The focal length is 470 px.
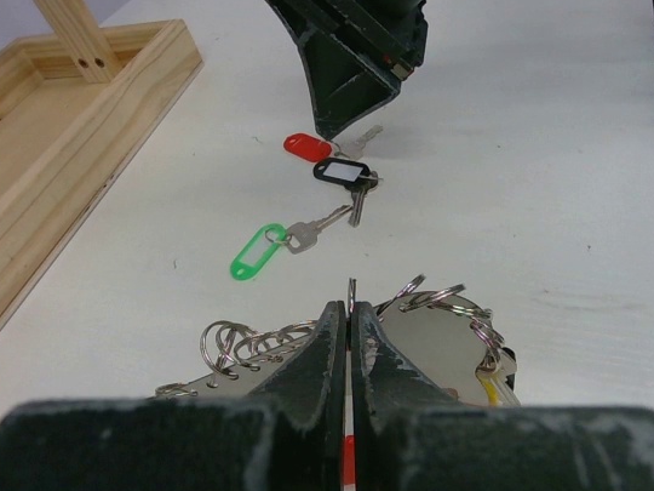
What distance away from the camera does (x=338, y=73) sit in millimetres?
288

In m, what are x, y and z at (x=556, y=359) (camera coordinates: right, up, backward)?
(0.112, -0.056, -0.223)

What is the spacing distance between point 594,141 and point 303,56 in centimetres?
20.3

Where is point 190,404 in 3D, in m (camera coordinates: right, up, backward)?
(-0.010, -0.011, -0.035)

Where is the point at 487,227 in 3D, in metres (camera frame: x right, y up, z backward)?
(0.099, 0.011, -0.286)

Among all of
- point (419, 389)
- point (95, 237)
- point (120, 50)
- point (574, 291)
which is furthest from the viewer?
point (120, 50)

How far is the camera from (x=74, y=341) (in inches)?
12.28

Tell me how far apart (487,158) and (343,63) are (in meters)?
0.121

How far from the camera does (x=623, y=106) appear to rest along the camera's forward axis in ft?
1.071

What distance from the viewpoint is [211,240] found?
13.46 inches

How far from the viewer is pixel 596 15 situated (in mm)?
412

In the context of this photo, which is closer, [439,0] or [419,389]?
[419,389]

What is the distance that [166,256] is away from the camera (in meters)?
0.343

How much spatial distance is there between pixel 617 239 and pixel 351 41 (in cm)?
18.7

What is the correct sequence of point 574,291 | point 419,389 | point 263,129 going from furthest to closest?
point 263,129, point 574,291, point 419,389

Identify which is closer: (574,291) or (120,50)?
(574,291)

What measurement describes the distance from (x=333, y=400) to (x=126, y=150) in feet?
1.364

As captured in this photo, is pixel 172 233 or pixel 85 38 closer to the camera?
pixel 172 233

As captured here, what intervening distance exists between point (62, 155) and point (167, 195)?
8.1 centimetres

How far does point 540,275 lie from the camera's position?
255mm

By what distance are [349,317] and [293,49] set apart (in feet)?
1.445

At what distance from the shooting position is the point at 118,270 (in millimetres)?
346

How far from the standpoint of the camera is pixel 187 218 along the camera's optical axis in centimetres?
36.4
